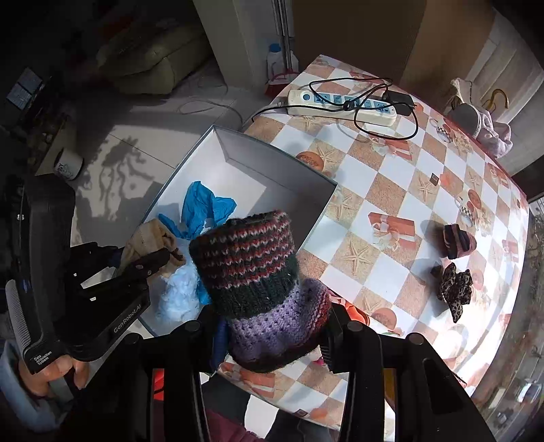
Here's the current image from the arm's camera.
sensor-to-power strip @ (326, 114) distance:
14.2 inches
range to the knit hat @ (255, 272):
3.3 inches
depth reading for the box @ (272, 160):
11.4 inches
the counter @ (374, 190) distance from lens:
13.1 inches
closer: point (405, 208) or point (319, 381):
point (319, 381)
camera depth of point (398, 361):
2.4 inches
